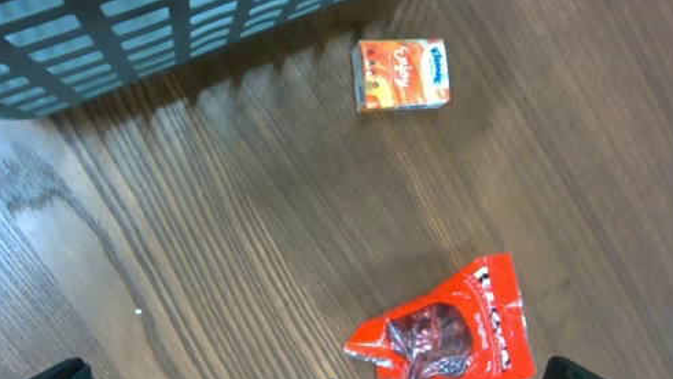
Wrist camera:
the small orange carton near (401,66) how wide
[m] 0.055 m
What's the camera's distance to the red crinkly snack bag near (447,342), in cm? 34.5 cm
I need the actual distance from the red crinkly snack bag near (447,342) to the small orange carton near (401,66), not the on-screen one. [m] 0.219 m
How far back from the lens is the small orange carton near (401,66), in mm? 352 mm
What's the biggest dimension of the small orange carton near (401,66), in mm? 77 mm
